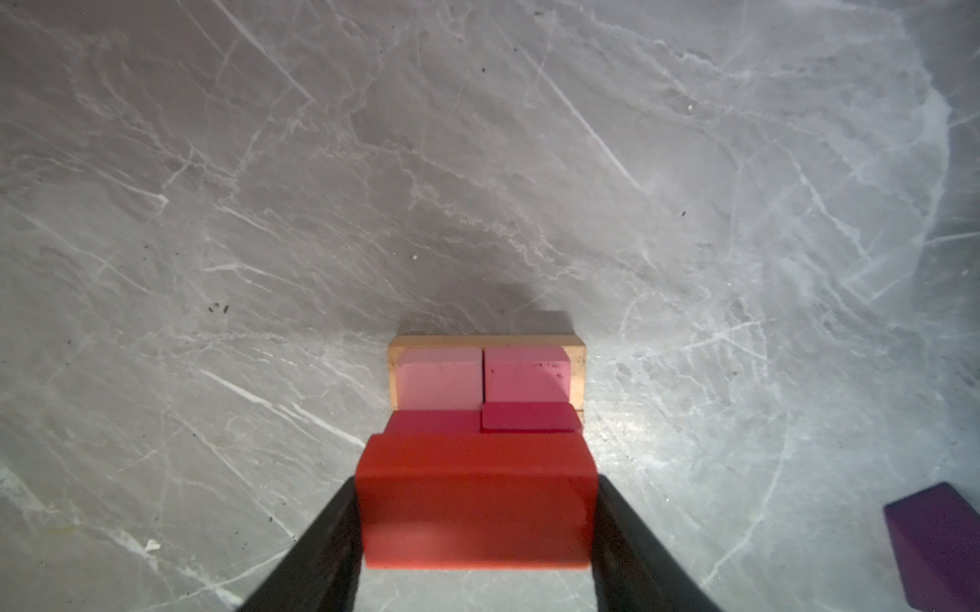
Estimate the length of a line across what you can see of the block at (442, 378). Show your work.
Physical size ≈ 2.9 cm
Edges: (396, 378), (482, 378)
Size in pixels = 482 − 396 = 86 px
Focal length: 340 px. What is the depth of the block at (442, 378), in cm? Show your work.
Depth = focal length × physical size / size in pixels = 340 × 2.9 / 86 = 11.5 cm
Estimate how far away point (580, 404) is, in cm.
13.3
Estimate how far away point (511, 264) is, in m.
0.137
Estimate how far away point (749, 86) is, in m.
0.125
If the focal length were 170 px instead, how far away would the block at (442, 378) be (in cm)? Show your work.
Depth = focal length × physical size / size in pixels = 170 × 2.9 / 86 = 5.7 cm
